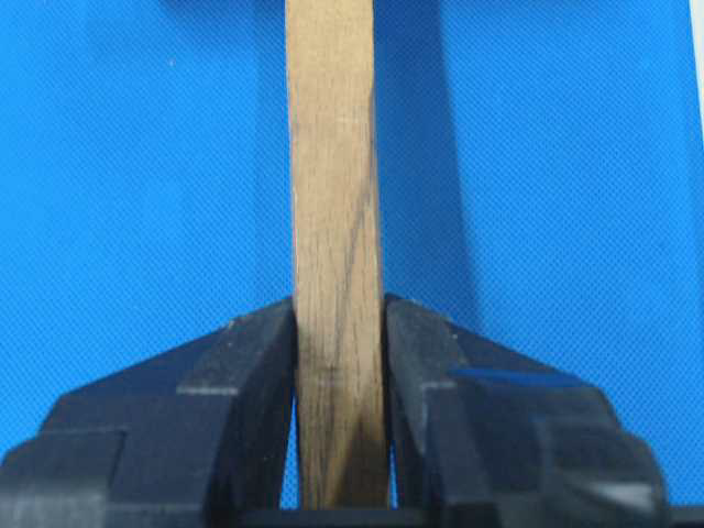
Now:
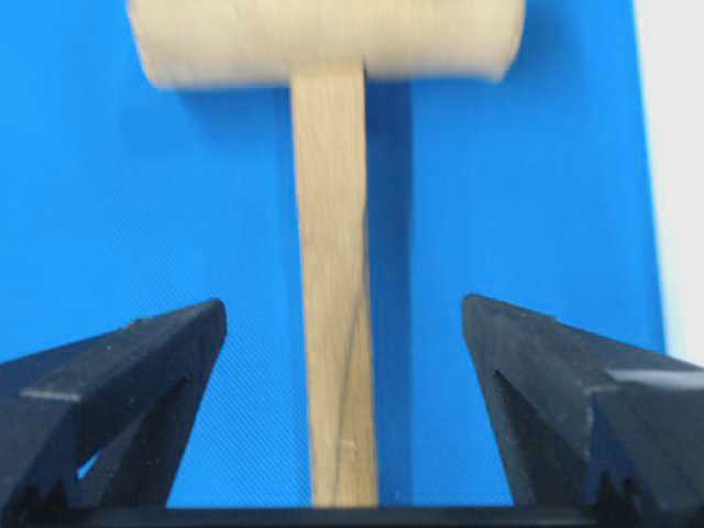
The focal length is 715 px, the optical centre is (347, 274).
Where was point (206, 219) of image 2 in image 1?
[180, 145]
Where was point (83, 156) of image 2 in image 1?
[32, 69]
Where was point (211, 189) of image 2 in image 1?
[186, 110]
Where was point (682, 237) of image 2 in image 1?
out of view
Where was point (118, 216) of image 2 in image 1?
[75, 140]
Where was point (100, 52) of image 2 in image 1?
out of view
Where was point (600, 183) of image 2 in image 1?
[644, 107]
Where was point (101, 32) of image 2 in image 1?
out of view
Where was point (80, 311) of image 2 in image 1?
[32, 253]
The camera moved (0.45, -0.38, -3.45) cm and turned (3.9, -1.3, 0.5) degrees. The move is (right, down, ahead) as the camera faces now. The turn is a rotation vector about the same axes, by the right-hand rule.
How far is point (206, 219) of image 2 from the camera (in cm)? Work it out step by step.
Same point in image 1: (180, 145)
Lens distortion: small
With the camera's turn undone = (180, 145) rotated by (-3.9, 1.3, -0.5) degrees = (198, 197)
Shift in y = 197 - 219 = -22 px
Pixels from centre = 197 - 274 = -77 px
Depth = (focal length * move down - pixels from centre * move ahead) / shift = (715 * (-0.38) - (-77) * (-3.45)) / (-22) = (-271.7 - 265.65) / (-22) = -537.35 / (-22) = 24.4 cm
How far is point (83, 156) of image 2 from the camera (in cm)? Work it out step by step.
Same point in image 1: (32, 69)
Lens distortion: small
With the camera's turn undone = (32, 69) rotated by (-3.9, 1.3, -0.5) degrees = (55, 125)
Shift in y = 125 - 156 = -31 px
Pixels from centre = 125 - 274 = -149 px
Depth = (focal length * move down - pixels from centre * move ahead) / shift = (715 * (-0.38) - (-149) * (-3.45)) / (-31) = (-271.7 - 514.05) / (-31) = -785.75 / (-31) = 25.3 cm
